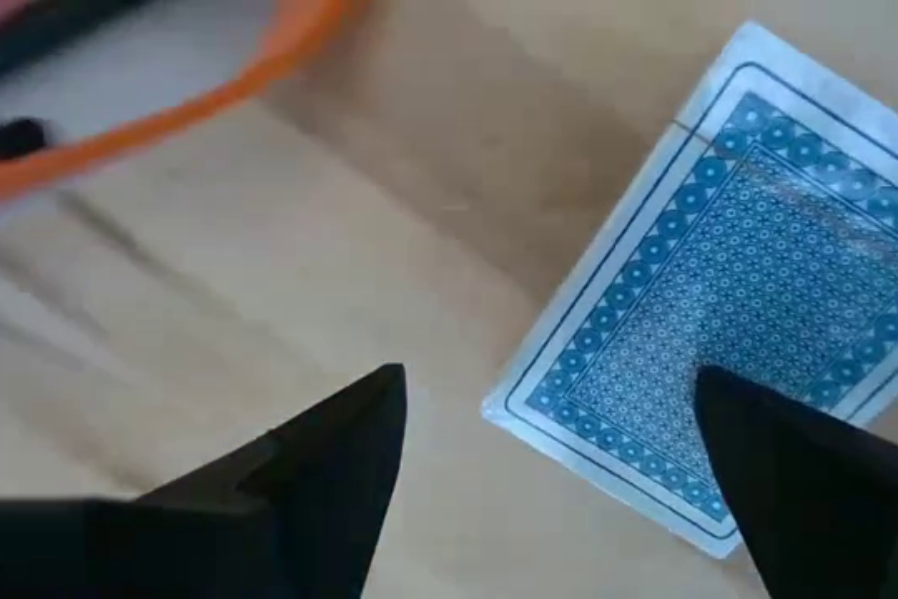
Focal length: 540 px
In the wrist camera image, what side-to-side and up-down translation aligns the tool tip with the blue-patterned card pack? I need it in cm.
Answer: right: 4.5 and up: 1.7
